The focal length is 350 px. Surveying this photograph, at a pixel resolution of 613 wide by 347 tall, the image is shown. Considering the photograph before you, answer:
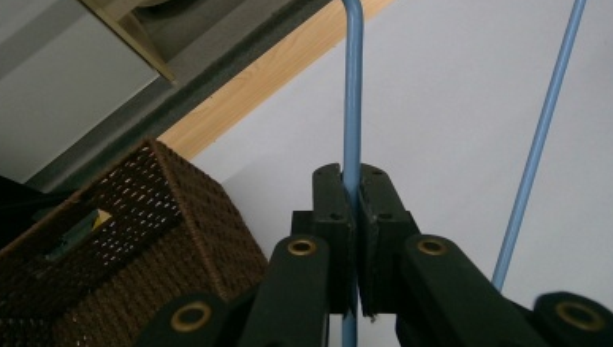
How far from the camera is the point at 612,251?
264mm

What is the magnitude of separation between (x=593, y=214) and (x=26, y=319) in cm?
57.1

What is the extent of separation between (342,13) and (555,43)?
26.5 centimetres

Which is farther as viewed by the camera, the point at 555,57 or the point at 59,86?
the point at 59,86

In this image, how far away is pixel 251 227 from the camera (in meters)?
0.379

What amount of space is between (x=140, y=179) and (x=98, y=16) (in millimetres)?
1098

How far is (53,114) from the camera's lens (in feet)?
4.163

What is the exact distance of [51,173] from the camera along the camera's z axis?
4.543 ft

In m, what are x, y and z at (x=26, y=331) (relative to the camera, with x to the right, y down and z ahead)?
(-0.302, 0.171, 0.374)

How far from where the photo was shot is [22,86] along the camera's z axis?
45.44 inches

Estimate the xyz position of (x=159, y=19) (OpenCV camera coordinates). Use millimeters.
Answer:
(-713, -745, 1668)

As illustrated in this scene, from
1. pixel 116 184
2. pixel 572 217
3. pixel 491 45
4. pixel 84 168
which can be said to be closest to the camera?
pixel 572 217

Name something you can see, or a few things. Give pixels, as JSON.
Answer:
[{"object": "hanger", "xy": [544, 132]}]

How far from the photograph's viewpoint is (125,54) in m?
1.278

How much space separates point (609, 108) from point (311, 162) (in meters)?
0.285

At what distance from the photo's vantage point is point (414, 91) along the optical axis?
0.379m

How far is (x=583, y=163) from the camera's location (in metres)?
0.294
